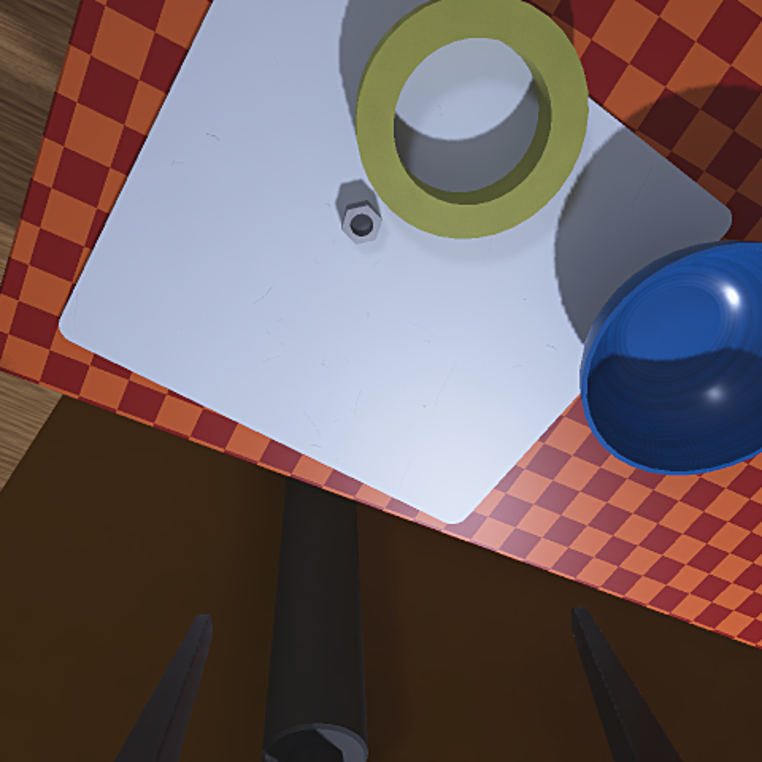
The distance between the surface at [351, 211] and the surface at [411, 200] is 34 mm.
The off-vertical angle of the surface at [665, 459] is 15°.
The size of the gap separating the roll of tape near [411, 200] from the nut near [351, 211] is 9 mm.
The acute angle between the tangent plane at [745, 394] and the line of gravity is 34°.
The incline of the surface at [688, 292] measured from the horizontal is 1°.
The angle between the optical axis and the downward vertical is 30°.
